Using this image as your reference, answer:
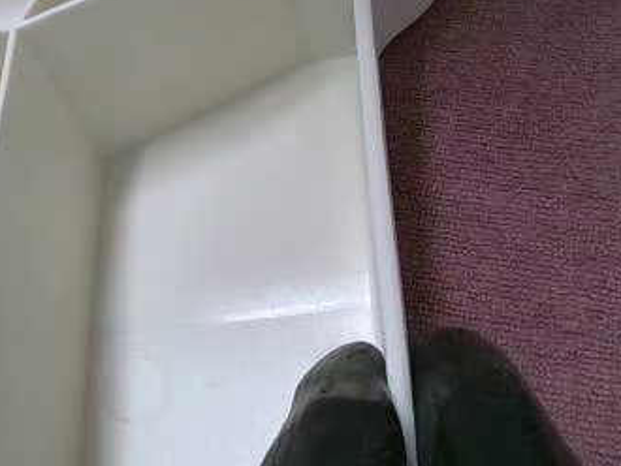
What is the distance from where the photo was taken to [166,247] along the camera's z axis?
6.44 inches

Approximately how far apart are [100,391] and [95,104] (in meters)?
0.064

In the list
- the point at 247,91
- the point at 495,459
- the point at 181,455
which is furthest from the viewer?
the point at 247,91

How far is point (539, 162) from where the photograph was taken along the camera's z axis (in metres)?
0.176

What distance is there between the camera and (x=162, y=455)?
0.453ft

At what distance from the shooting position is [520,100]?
186 mm

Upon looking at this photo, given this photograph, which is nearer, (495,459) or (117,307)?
(495,459)

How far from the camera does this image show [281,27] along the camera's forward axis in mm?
173

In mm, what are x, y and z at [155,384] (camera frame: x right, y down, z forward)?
(-30, 29, 146)

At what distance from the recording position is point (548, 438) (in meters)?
0.066

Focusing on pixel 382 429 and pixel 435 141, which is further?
pixel 435 141

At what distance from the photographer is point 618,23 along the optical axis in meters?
0.194

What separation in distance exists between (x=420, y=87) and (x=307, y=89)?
1.29 inches

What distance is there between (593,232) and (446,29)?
0.229 ft

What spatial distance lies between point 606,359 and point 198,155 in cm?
9.7

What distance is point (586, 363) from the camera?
0.148m

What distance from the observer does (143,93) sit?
17.4cm

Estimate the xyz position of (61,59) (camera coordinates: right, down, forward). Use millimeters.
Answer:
(-52, -36, 165)

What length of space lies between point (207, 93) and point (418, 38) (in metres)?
0.060

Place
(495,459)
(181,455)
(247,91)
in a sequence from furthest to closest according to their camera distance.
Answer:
1. (247,91)
2. (181,455)
3. (495,459)

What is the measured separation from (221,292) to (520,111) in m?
0.084

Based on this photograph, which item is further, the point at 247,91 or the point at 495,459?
the point at 247,91

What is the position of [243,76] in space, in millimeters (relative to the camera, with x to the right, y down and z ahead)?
(-15, -35, 178)
